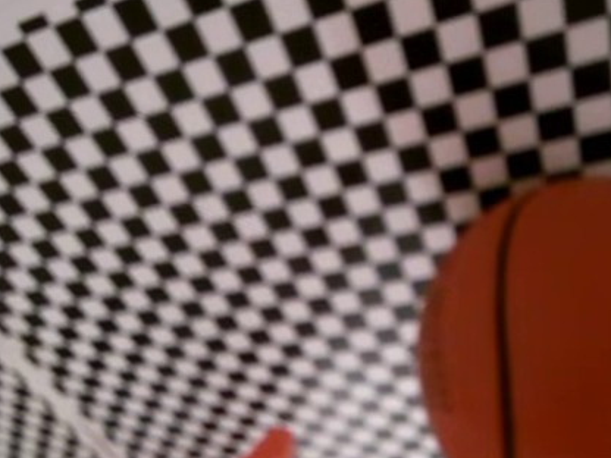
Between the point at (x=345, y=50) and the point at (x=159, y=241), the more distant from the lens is the point at (x=159, y=241).
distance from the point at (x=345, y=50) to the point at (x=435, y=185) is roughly 31 mm
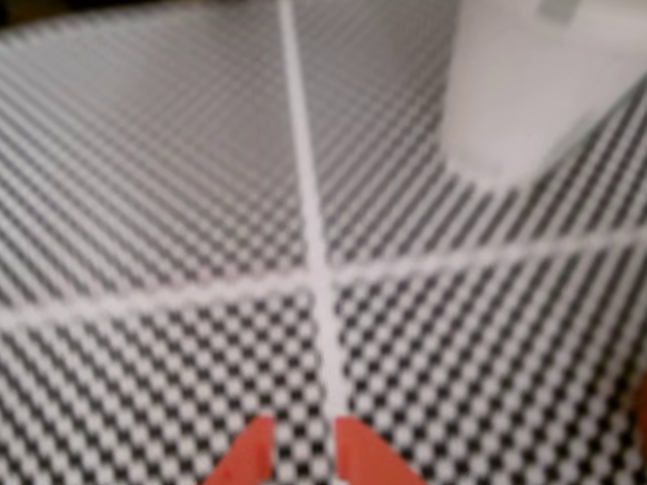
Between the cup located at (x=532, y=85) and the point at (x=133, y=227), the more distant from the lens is the point at (x=133, y=227).
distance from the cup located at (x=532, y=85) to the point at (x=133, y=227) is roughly 181 mm
